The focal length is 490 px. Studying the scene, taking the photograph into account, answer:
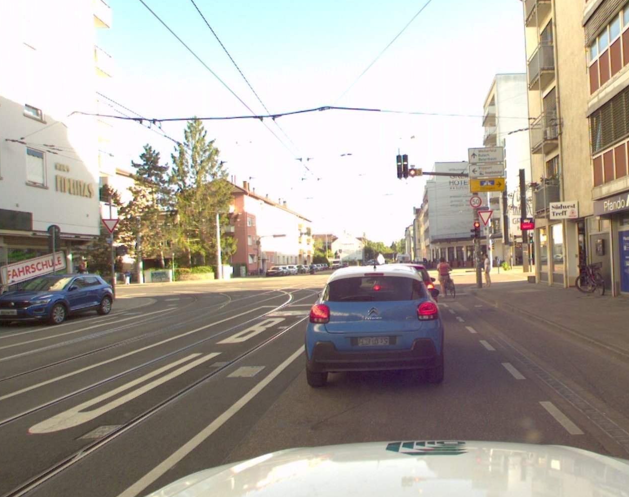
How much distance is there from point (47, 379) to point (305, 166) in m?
13.5

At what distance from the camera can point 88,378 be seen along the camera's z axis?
7.71 metres

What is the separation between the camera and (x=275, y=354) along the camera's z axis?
8.50 metres

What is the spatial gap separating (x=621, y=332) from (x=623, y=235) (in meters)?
6.69

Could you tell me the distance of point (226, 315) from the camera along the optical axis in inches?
611

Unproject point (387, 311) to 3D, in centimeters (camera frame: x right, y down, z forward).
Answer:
(90, 73, 567)

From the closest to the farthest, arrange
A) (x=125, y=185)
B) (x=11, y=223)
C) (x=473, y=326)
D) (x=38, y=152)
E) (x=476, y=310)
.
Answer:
(x=473, y=326), (x=476, y=310), (x=11, y=223), (x=38, y=152), (x=125, y=185)

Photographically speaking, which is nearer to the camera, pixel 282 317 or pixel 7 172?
pixel 282 317

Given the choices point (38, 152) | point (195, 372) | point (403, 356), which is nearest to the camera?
point (403, 356)

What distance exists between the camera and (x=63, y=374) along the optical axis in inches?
321

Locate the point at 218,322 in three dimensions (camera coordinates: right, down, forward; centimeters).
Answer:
(-234, 196, 1371)

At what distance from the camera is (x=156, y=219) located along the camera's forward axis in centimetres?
6541

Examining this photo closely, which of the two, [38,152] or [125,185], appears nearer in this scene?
[38,152]

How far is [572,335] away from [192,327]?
9.01m

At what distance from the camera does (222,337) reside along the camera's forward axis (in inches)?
431

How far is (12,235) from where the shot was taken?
22.0m

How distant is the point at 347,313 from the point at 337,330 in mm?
232

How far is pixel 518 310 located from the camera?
39.7 ft

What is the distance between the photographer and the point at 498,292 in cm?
1794

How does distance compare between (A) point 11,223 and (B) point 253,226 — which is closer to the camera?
(A) point 11,223

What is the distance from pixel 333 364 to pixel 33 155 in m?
21.5

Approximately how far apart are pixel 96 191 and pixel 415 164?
15934 mm

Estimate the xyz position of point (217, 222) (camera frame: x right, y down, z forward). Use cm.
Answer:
(-1103, -307, 6412)
